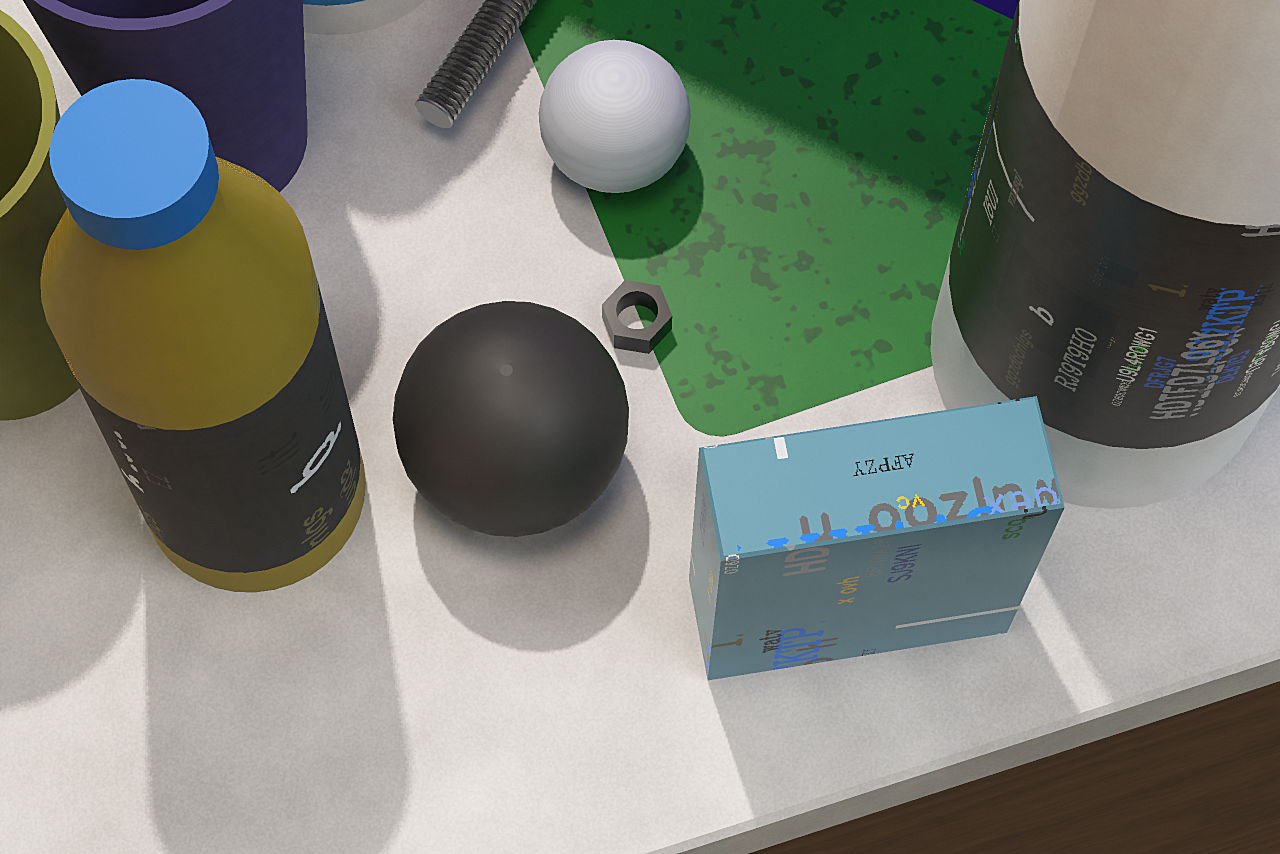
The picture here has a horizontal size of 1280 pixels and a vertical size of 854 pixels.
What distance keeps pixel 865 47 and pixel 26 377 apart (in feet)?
0.797

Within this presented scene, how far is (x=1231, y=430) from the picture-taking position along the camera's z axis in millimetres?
599

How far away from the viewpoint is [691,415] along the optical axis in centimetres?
63.9

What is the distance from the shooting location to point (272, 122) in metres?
0.625

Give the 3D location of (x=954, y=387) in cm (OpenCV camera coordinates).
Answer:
(7.9, -1.0, 62.6)

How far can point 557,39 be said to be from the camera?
26.87 inches

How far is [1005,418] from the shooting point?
1.783ft

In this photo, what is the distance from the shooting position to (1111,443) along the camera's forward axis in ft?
1.940

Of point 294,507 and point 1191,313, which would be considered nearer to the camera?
point 1191,313

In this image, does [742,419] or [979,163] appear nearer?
[979,163]

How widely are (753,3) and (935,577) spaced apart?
19.8 cm

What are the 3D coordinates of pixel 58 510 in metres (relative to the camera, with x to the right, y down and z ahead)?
(-0.147, 0.021, 0.628)

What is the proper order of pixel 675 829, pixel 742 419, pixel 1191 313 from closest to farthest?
pixel 1191 313, pixel 675 829, pixel 742 419

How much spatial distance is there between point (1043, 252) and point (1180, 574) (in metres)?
0.127

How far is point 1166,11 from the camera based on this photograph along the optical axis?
0.436 meters

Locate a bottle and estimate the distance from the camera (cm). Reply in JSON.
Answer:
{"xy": [200, 342], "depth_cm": 49.9}

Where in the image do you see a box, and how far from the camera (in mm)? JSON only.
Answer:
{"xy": [869, 536], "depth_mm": 533}

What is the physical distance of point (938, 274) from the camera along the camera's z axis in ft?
2.150

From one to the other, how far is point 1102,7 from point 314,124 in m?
0.279
